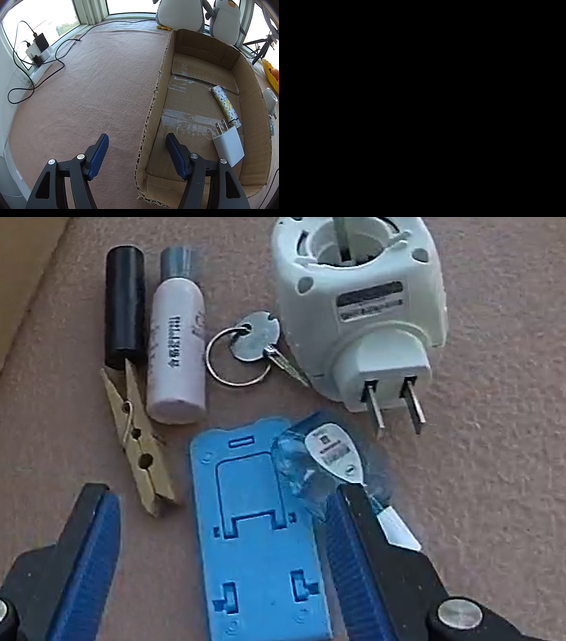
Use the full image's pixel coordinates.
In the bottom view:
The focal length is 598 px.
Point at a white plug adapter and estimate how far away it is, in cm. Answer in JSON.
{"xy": [357, 284], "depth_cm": 16.4}
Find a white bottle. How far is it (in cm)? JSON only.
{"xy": [179, 351], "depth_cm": 20.6}
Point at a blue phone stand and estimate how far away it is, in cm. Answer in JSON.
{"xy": [260, 545], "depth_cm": 17.9}
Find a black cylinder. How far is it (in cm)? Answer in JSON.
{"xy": [125, 301], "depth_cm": 22.9}
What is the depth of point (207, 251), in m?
0.250
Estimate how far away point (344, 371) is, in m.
0.175
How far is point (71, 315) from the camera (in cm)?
25.1
